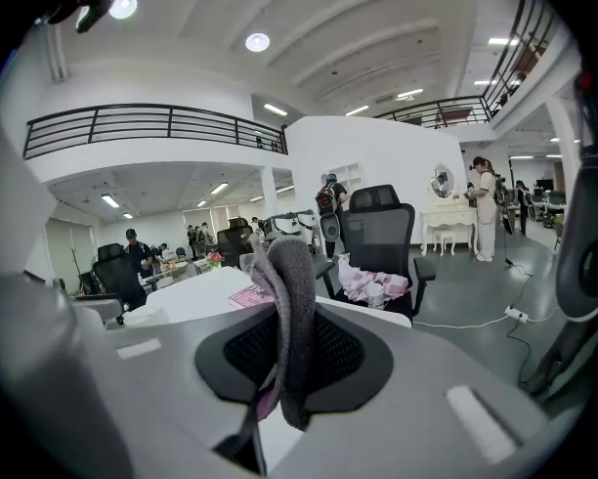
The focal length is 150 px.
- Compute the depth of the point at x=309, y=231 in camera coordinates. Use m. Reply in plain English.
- The point at x=309, y=231 appears at a camera distance of 3.50 meters.
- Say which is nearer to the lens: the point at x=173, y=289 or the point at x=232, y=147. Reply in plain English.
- The point at x=173, y=289 and the point at x=232, y=147 differ in depth, and the closer of them is the point at x=173, y=289.
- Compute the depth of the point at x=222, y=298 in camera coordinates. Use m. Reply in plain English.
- Seen from the camera, the point at x=222, y=298 lies at a depth of 0.61 meters.
